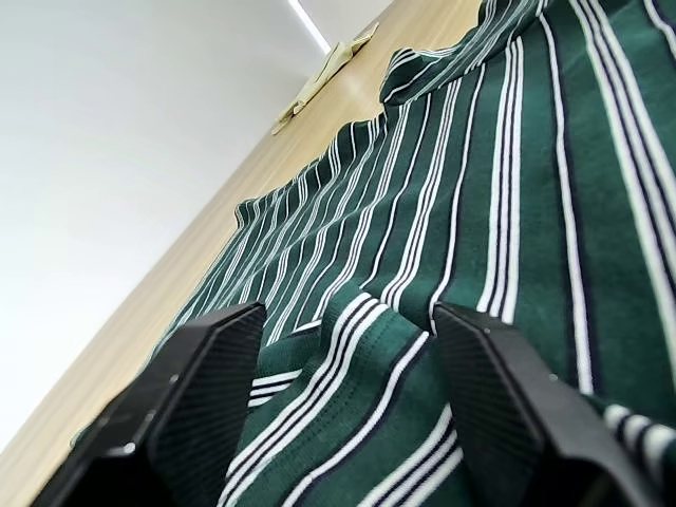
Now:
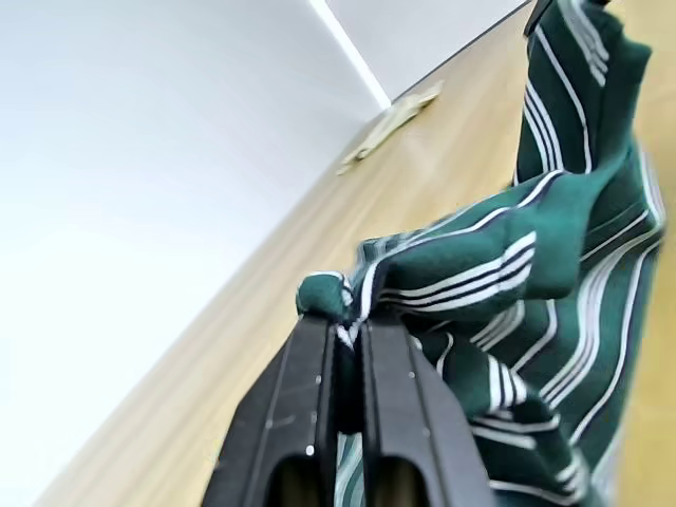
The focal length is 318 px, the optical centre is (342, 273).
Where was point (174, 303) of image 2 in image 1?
[88, 285]
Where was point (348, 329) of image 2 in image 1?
moved
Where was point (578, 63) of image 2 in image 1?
moved
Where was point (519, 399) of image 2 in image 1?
moved
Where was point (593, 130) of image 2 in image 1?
moved
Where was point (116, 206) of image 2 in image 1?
out of view
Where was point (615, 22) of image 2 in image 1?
moved
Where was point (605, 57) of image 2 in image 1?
moved
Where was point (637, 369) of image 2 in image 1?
hidden
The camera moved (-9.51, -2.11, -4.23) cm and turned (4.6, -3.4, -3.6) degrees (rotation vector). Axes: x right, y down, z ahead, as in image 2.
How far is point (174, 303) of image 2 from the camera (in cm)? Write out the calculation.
Match in image 1: (88, 285)
Lens distortion: small
With the camera's turn undone = (88, 285) rotated by (-4.6, 3.4, 3.6) degrees = (116, 295)
Disparity in x = 116 − 174 = -58 px
Pixels from centre = 116 − 342 = -226 px
Depth = (focal length × move right − pixels from centre × move ahead) ÷ disparity = (318 × (-9.51) − (-226) × (-4.23)) ÷ (-58) = (-3024.18 − 955.98) ÷ (-58) = -3980.16 ÷ (-58) = 68.6 cm
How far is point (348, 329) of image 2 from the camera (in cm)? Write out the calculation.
Match in image 1: it moved, so can't triangulate
Depth ≈ 8.0 cm
